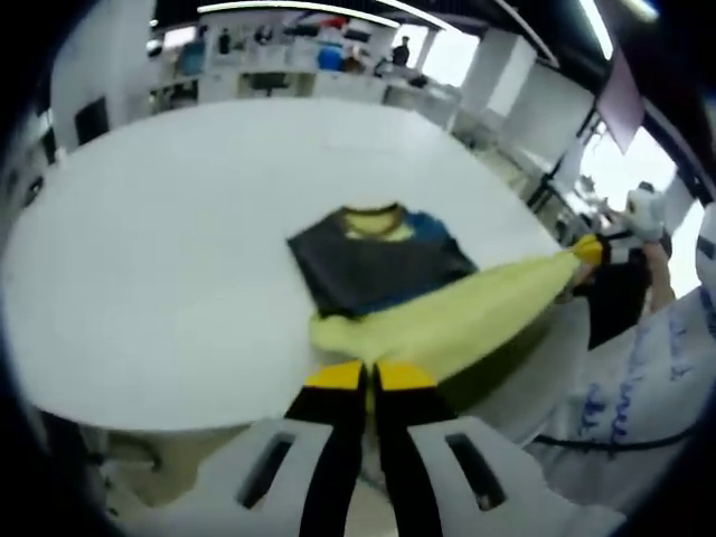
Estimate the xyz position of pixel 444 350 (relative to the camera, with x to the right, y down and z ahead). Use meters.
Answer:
(0.047, 0.054, 0.132)

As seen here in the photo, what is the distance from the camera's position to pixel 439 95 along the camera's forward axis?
2.28 meters

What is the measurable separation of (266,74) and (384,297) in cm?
334.8

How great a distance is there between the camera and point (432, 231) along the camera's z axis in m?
0.48

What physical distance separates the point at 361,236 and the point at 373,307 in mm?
142

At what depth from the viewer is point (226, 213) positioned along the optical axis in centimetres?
38.2

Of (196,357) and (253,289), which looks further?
(253,289)

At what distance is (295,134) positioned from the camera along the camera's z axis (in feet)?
2.11

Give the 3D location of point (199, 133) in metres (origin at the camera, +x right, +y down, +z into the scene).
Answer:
(-0.537, -0.413, 0.544)

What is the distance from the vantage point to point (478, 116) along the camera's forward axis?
117.10 inches

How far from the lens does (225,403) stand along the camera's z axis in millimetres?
207

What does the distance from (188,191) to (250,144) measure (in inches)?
9.68

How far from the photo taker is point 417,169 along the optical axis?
2.236 feet

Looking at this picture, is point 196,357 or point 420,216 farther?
point 420,216

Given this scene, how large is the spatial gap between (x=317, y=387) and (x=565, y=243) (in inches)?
100.19

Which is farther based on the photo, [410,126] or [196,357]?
[410,126]

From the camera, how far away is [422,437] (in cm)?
5.5

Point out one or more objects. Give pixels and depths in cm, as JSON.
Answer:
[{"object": "white table", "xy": [168, 224], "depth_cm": 32.7}]
